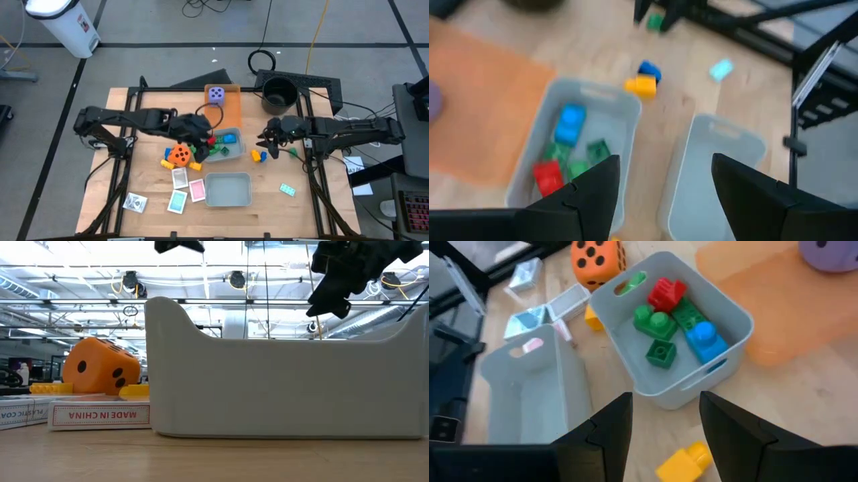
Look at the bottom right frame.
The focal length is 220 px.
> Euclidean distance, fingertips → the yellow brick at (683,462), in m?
0.136 meters
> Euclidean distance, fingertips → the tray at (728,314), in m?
0.176 meters
